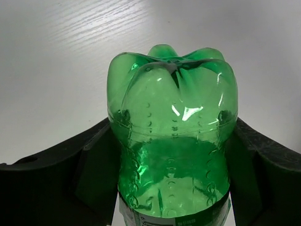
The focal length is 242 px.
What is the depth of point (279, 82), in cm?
41.4
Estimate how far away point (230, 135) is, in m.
0.118
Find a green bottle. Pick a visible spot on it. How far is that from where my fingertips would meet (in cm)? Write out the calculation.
Where the fingertips would meet: at (174, 115), depth ≈ 14.9 cm
Green bottle: at (173, 123), depth ≈ 10.1 cm
Forward = object depth − fingertip depth = 10.1 − 14.9 = -4.8 cm
Right of the fingertips ≈ 0.1 cm
Down from the fingertips ≈ -0.2 cm
Total distance = √(forward² + right² + down²) = √((-4.8)² + 0.1² + (-0.2)²) = 4.8 cm
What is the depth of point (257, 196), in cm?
7.8
